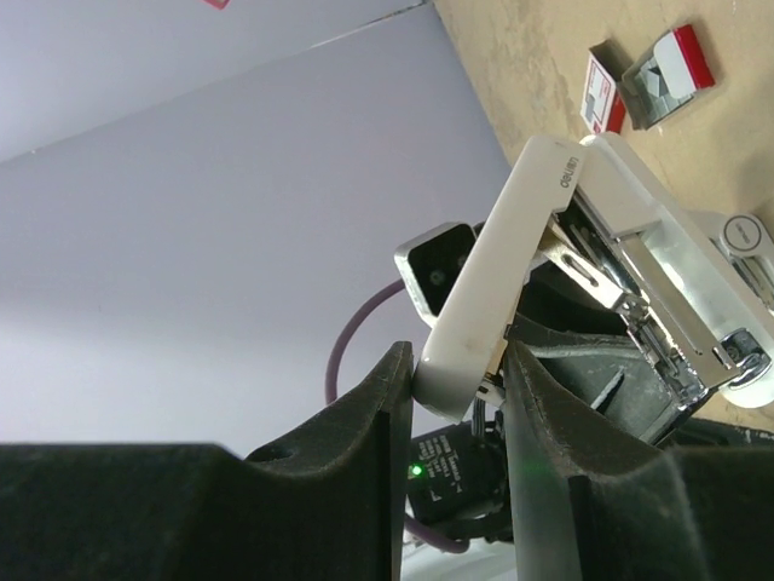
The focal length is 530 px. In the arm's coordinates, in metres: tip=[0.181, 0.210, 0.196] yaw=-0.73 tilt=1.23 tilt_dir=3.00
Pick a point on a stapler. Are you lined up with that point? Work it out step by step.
Stapler: pixel (639, 225)
Spot straight below the gripper: right of the image
Gap right in the image ≈ -0.017 m
Gap up in the image ≈ -0.026 m
Image right, in the arm's axes = (cos(yaw), sin(yaw)) = (cos(-0.73), sin(-0.73)) = (0.745, -0.667)
Image up, in the arm's axes = (-sin(yaw), cos(yaw)) = (0.667, 0.745)
Move = gap right · image right + gap up · image up = -0.017 · (0.745, -0.667) + (-0.026) · (0.667, 0.745) = (-0.030, -0.008) m
Goal = tip + move = (0.181, 0.210) + (-0.030, -0.008) = (0.151, 0.202) m
Length of the move = √((-0.030)² + (-0.008)²) = 0.031 m
Lined up (within 0.02 m)? 0.031 ≥ 0.02, so no
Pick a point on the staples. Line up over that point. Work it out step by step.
Staples: pixel (660, 85)
Spot straight below the gripper: right of the image
Gap right in the image ≈ -0.102 m
Gap up in the image ≈ -0.144 m
Image right, in the arm's axes = (cos(yaw), sin(yaw)) = (cos(-0.73), sin(-0.73)) = (0.745, -0.667)
Image up, in the arm's axes = (-sin(yaw), cos(yaw)) = (0.667, 0.745)
Move = gap right · image right + gap up · image up = -0.102 · (0.745, -0.667) + (-0.144) · (0.667, 0.745) = (-0.172, -0.039) m
Goal = tip + move = (0.181, 0.210) + (-0.172, -0.039) = (0.009, 0.171) m
Length of the move = √((-0.172)² + (-0.039)²) = 0.176 m
Lined up before moving (within 0.02 m)? 0.176 ≥ 0.02, so no
